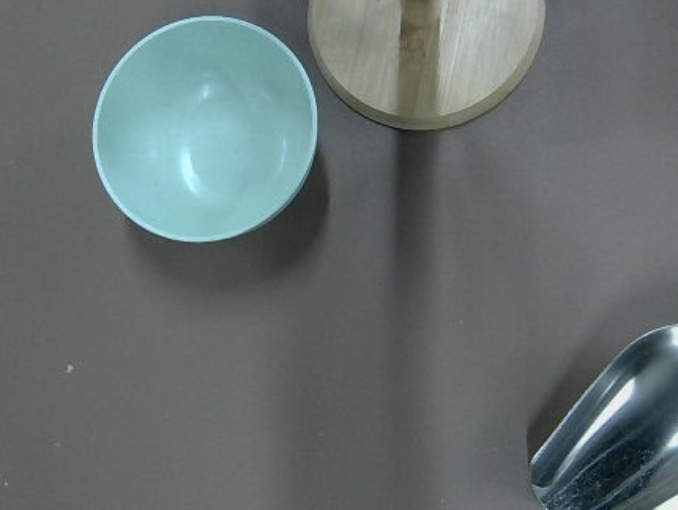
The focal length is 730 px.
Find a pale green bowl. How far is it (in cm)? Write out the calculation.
Position in the image: (207, 108)
Opposite edges: (204, 16), (204, 240)
Apparent size = 240 - 16 = 224 px
Actual size ≈ 13.3 cm
Depth = focal length · actual size / apparent size = 730 · 13.3 / 224 = 43.3 cm
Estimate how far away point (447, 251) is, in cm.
45.3
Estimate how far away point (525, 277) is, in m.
0.446
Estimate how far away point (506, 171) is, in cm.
45.5
